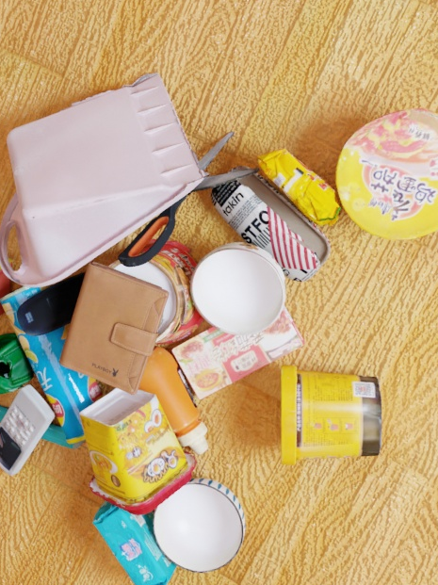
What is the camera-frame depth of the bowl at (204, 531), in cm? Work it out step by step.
Edges: (199, 478), (199, 572)
Real size across the view ≈ 12.0 cm
Apparent size = 572 - 478 = 94 px
Focal length ≈ 860 px
Depth = focal length · real size / apparent size = 860 · 12.0 / 94 = 109.8 cm
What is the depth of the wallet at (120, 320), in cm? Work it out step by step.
Edges: (134, 276), (97, 380)
Real size across the view ≈ 12.9 cm
Apparent size = √((134 - 97)² + (380 - 276)²) = 110 px
Depth = focal length · real size / apparent size = 860 · 12.9 / 110 = 100.9 cm
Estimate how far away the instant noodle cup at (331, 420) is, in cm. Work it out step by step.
Edges: (280, 414), (381, 414)
Real size across the view ≈ 12.1 cm
Apparent size = 381 - 280 = 101 px
Depth = focal length · real size / apparent size = 860 · 12.1 / 101 = 103.0 cm
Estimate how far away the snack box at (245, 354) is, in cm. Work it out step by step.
Edges: (182, 376), (292, 318)
Real size across the view ≈ 15.7 cm
Apparent size = √((292 - 182)² + (376 - 318)²) = 124 px
Depth = focal length · real size / apparent size = 860 · 15.7 / 124 = 108.9 cm
